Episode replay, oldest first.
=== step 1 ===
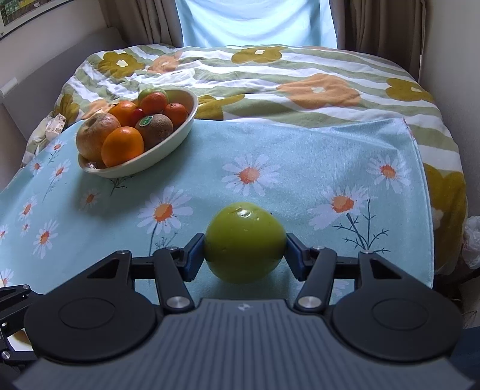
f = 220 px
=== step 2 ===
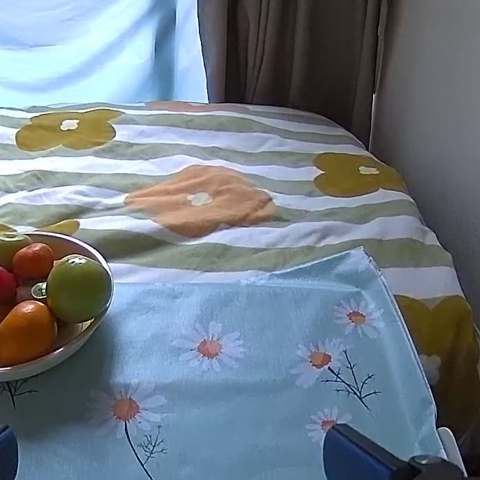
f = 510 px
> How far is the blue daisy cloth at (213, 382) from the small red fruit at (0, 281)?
0.206 m.
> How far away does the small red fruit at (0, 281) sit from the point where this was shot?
0.439 m.
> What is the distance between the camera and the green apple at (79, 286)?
0.407 m.
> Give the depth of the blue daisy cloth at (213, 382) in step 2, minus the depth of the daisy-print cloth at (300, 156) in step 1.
0.181 m.
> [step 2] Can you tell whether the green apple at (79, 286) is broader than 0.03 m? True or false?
True.
